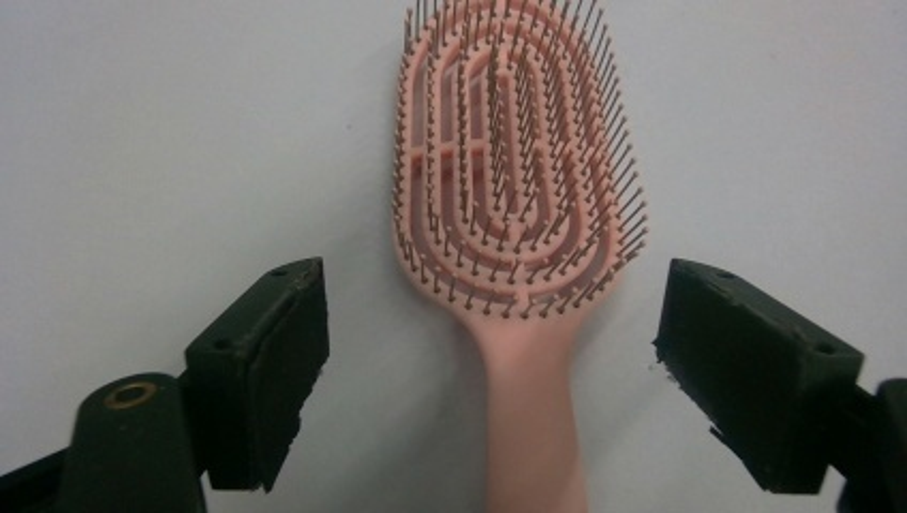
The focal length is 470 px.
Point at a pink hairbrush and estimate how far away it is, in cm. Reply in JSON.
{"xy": [520, 229], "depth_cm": 13.5}
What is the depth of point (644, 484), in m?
0.127
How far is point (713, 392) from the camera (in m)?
0.082
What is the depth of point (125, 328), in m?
0.139
